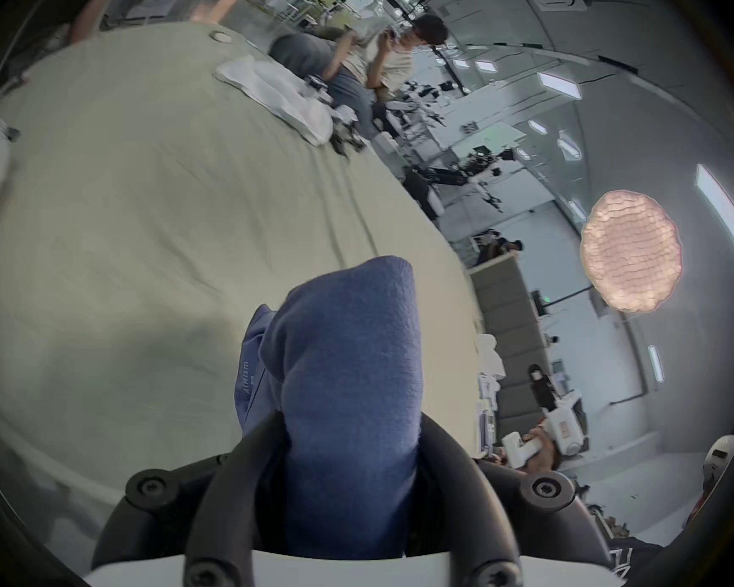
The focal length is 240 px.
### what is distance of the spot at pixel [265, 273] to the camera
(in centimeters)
About 31.5 cm

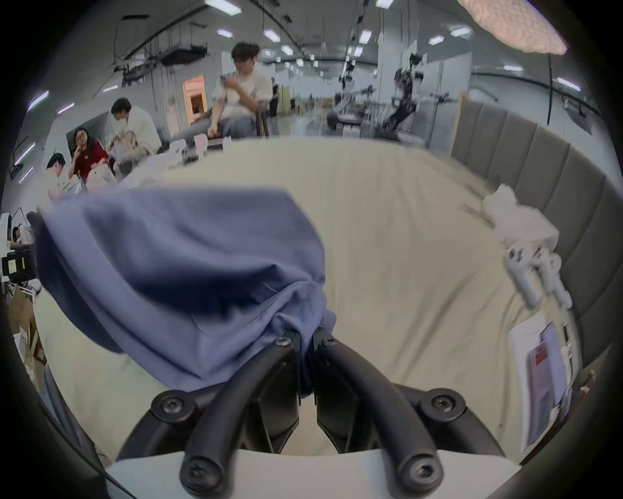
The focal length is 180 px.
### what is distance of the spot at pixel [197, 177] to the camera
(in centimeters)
About 46.3 cm

